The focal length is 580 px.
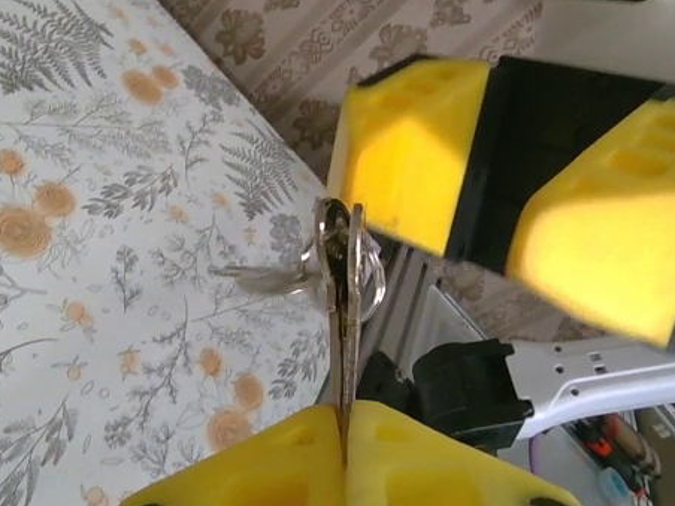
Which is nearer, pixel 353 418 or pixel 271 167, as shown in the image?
pixel 353 418

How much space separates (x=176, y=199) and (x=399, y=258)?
0.32 meters

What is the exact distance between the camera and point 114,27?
1.841ft

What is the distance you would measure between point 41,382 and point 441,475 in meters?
0.34

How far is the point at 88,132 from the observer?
470 mm

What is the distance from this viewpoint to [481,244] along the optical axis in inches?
7.39

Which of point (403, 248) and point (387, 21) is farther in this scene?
point (403, 248)

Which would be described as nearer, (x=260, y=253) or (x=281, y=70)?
(x=260, y=253)

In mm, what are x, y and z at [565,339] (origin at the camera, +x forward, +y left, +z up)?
(782, -304, -115)

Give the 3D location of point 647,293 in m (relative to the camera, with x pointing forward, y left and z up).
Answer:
(0.106, -0.057, -0.007)

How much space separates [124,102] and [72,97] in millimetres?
51

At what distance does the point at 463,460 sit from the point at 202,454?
14.25 inches

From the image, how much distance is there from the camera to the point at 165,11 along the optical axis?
638mm

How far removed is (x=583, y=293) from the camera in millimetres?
106

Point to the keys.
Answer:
(344,273)

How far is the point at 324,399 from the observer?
1.687ft

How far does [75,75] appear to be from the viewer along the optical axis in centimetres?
49.1

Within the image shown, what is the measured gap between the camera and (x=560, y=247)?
10.2cm
